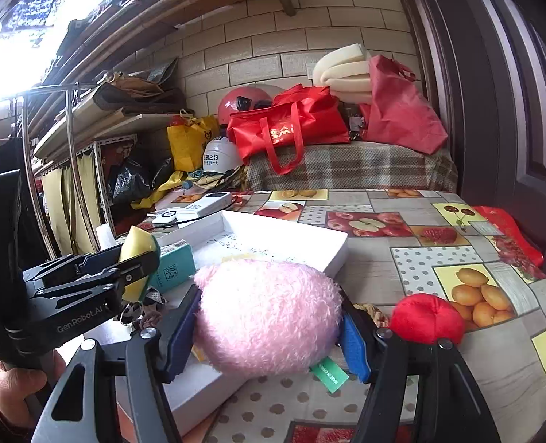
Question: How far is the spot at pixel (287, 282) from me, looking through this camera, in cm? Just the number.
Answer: 9.2

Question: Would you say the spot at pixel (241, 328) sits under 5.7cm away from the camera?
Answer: no

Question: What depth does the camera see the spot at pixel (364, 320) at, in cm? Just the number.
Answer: 8.1

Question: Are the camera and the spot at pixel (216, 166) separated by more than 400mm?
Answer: yes

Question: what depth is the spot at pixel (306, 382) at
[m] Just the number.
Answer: 0.140

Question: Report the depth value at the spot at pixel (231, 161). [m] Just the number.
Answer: 0.873

